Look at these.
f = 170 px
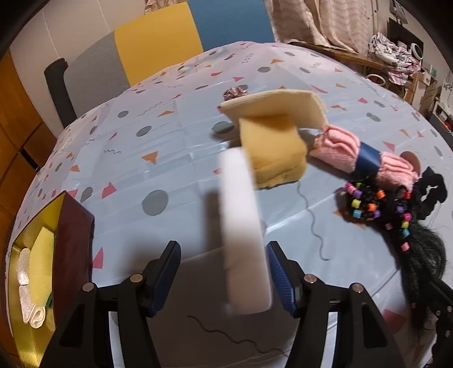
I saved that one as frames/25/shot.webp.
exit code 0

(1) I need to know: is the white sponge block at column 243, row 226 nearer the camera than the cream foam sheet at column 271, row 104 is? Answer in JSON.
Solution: {"answer": true}
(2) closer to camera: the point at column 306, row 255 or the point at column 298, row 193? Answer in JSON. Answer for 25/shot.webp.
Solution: {"answer": "point at column 306, row 255"}
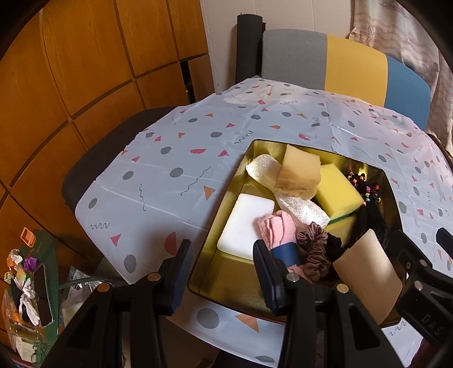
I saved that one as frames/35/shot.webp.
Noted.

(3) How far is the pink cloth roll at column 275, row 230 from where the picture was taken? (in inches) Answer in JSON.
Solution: {"answer_in": 7.5}
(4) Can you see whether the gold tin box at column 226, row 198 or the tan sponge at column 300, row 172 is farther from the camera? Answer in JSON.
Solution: {"answer": "gold tin box"}
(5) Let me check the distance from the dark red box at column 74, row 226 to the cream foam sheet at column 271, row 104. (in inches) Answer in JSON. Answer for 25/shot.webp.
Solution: {"answer_in": 9.2}
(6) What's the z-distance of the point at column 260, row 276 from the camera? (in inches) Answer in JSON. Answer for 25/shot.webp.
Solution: {"answer_in": 3.4}
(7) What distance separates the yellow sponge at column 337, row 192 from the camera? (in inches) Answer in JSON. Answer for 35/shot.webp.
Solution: {"answer_in": 9.0}
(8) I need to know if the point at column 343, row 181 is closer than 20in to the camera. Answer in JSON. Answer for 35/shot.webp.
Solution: {"answer": true}
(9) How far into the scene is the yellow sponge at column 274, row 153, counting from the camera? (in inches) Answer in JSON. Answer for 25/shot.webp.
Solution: {"answer_in": 5.3}
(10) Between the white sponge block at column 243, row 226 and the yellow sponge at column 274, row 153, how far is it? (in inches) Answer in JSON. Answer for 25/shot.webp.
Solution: {"answer_in": 2.8}
